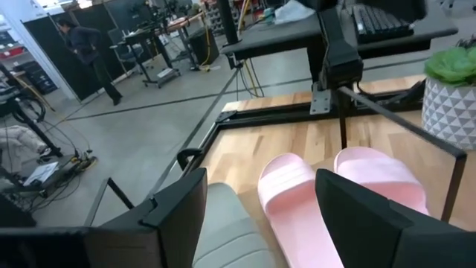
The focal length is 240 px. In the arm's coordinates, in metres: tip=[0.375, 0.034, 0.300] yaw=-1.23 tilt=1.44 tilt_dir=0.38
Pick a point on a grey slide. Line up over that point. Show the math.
Grey slide: pixel (225, 228)
Spot straight below the gripper: below the image
Offset right in the image ≈ -0.092 m
Offset up in the image ≈ 0.166 m
Image right, in the arm's axes = (cos(yaw), sin(yaw)) = (cos(-1.23), sin(-1.23)) = (0.334, -0.942)
Image up, in the arm's axes = (-sin(yaw), cos(yaw)) = (0.942, 0.334)
Move = offset right · image right + offset up · image up = -0.092 · (0.334, -0.942) + 0.166 · (0.942, 0.334) = (0.126, 0.142) m
New position = tip + move = (0.375, 0.034) + (0.126, 0.142) = (0.501, 0.176) m
Length of the move = √(0.126² + 0.142²) = 0.190 m
Lined up already (within 0.02 m)? 0.190 ≥ 0.02, so no
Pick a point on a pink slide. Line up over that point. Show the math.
Pink slide: pixel (364, 164)
Spot straight below the gripper: below the image
Offset right in the image ≈ 0.130 m
Offset up in the image ≈ 0.204 m
Image right, in the arm's axes = (cos(yaw), sin(yaw)) = (cos(-1.23), sin(-1.23)) = (0.334, -0.942)
Image up, in the arm's axes = (-sin(yaw), cos(yaw)) = (0.942, 0.334)
Move = offset right · image right + offset up · image up = 0.130 · (0.334, -0.942) + 0.204 · (0.942, 0.334) = (0.236, -0.054) m
New position = tip + move = (0.375, 0.034) + (0.236, -0.054) = (0.611, -0.020) m
Length of the move = √(0.236² + (-0.054)²) = 0.242 m
Lined up already (within 0.02 m)? 0.242 ≥ 0.02, so no
